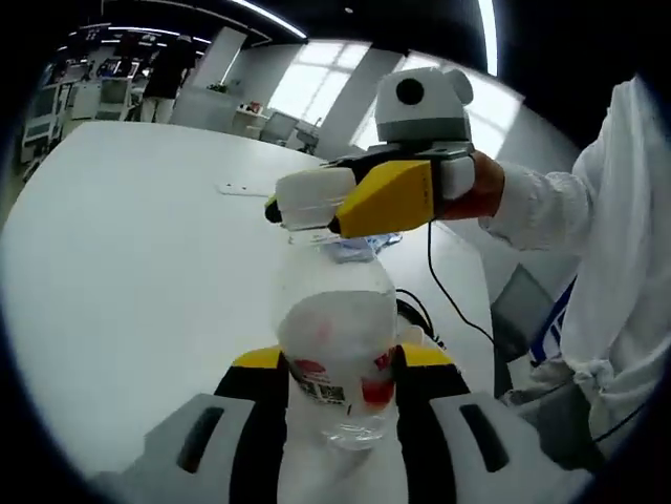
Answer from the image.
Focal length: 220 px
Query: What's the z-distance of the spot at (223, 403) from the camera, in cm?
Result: 5.4
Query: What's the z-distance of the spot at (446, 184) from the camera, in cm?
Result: 10.2
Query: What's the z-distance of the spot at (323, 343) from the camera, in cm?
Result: 8.3
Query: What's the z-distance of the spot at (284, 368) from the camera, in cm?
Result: 9.2
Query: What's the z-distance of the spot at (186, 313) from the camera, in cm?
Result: 15.2
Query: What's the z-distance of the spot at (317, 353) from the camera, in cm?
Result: 8.4
